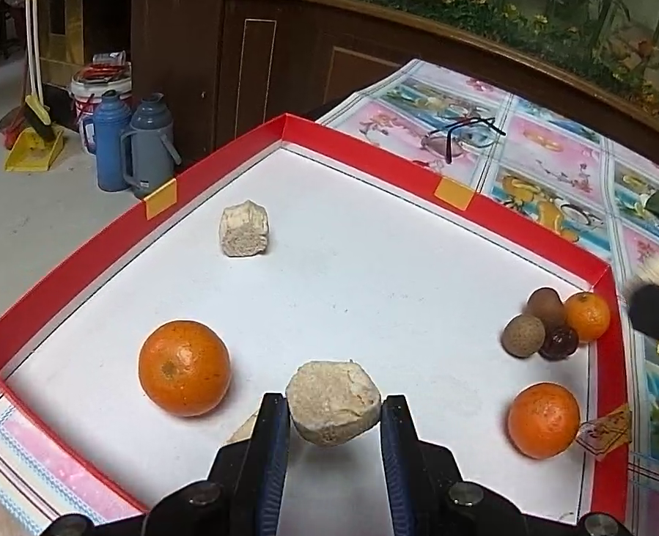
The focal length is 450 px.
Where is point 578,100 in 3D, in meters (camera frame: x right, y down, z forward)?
(0.682, -0.470, 1.052)

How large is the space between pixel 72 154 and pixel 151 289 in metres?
1.839

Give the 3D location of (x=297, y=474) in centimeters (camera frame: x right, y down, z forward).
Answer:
(-1.2, 7.6, 15.4)

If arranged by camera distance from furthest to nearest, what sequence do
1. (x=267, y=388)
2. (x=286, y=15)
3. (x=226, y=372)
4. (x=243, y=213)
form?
1. (x=286, y=15)
2. (x=243, y=213)
3. (x=267, y=388)
4. (x=226, y=372)

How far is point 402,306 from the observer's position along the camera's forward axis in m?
0.231

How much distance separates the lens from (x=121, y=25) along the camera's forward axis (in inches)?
63.60

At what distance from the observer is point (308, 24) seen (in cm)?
126.9

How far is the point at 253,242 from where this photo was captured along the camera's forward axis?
0.228 m

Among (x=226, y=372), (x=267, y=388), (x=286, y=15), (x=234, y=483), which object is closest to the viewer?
(x=234, y=483)

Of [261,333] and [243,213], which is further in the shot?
[243,213]

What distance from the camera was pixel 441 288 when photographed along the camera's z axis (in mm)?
248

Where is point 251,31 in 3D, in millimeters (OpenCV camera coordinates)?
(-242, -742, 1264)

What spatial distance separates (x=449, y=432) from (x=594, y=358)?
116 mm

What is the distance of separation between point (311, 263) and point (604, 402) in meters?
0.175

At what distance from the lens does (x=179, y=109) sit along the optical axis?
1.462 m

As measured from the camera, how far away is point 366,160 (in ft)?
1.012

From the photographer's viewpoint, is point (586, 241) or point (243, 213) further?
point (586, 241)

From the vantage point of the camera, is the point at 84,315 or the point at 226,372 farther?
the point at 84,315

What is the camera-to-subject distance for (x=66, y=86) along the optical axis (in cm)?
160.7

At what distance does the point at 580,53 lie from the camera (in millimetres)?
1056

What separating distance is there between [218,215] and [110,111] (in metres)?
1.353

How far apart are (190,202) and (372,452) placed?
0.547ft

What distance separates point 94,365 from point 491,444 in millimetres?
174
